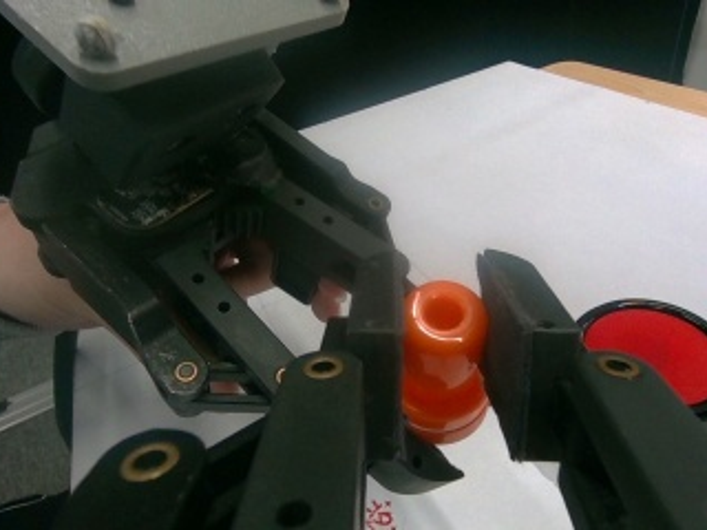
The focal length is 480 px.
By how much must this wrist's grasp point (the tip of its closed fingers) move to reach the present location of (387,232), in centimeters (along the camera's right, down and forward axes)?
(-0.8, -1.6, 4.0)

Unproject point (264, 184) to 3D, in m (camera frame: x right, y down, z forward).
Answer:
(-0.025, -0.023, 0.139)

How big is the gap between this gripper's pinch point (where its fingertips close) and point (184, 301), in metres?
0.061

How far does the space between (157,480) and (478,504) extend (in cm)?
15.3

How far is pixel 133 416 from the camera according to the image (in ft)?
0.812

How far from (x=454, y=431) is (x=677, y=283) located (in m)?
0.211

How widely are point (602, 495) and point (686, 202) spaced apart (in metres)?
0.304

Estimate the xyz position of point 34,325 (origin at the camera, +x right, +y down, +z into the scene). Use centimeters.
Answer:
(-11.3, 2.2, 18.2)

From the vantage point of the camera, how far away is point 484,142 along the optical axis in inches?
16.14

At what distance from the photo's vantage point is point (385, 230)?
0.151 metres

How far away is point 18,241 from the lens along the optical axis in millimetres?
159

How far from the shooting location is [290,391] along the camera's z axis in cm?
6.4

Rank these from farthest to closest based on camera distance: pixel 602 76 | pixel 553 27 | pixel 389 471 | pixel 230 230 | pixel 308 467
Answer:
pixel 553 27
pixel 602 76
pixel 230 230
pixel 389 471
pixel 308 467

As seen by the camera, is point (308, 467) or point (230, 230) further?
point (230, 230)

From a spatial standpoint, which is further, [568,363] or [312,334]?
[312,334]

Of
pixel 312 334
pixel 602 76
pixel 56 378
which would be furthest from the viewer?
pixel 602 76

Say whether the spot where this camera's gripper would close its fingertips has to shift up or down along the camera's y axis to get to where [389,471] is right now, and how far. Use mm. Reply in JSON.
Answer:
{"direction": "down", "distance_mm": 43}

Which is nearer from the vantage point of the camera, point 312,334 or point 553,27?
point 312,334

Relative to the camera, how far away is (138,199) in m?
0.123

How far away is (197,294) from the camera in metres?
0.120

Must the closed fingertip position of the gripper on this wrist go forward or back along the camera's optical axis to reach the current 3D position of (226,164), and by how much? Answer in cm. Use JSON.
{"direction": "forward", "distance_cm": 2.3}

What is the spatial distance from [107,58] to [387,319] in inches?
2.32

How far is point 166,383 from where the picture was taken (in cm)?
11.0

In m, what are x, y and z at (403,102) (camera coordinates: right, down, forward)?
(0.055, -0.176, 0.516)

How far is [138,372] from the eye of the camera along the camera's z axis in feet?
0.892

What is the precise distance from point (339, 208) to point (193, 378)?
0.220 ft

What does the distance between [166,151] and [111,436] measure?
0.604 ft
